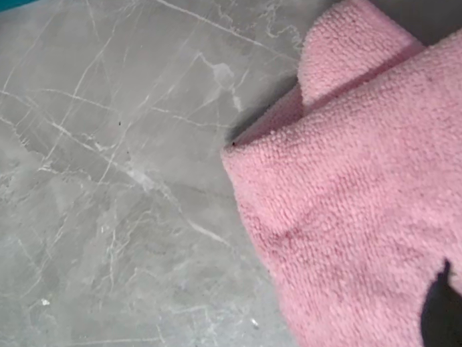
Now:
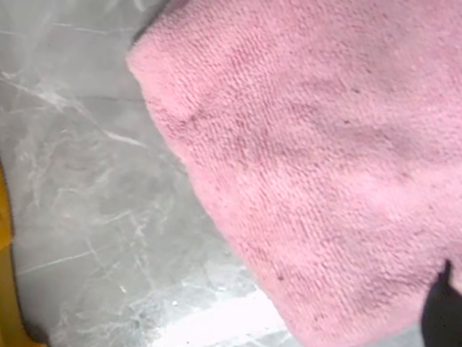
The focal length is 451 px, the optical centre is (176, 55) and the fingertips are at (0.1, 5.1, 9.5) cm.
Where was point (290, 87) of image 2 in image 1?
[396, 226]
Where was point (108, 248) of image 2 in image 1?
[178, 338]
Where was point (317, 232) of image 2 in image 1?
out of view
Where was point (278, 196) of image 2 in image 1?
[372, 336]
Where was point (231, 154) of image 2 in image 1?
[327, 282]
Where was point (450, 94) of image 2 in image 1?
out of view
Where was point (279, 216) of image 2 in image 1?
out of view
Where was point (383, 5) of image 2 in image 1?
out of view
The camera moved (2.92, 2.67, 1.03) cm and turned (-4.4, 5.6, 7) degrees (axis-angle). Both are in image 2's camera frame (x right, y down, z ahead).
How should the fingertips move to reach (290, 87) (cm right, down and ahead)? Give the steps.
In image 1: (396, 226)
Lens distortion: small, but non-square pixels can throw off triangulation
Estimated depth ≈ 17.8 cm
Right of the camera = (x - centre x) · depth / focal length = (290 - 176) · 17.8 / 451 = 4.5 cm
Down from the camera = (y - centre y) · depth / focal length = (87 - 55) · 17.8 / 451 = 1.3 cm
From the fingertips = (right, down, depth) - fingertips = (4.5, 1.3, 17.8) - (0.1, 5.1, 9.5) = (4.4, -3.8, 8.3) cm
Would closing now pinch that exact spot? no
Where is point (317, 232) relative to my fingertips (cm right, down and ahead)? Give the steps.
In image 1: out of view, so can't triangulate
Estimated depth ≈ 17.7 cm
Right of the camera ≈ 5.6 cm
Down from the camera ≈ 6.5 cm
From the fingertips = (right, down, depth) - fingertips = (5.6, 6.5, 17.7) - (0.1, 5.1, 9.5) = (5.5, 1.4, 8.2) cm
Would closing now pinch that exact spot? no
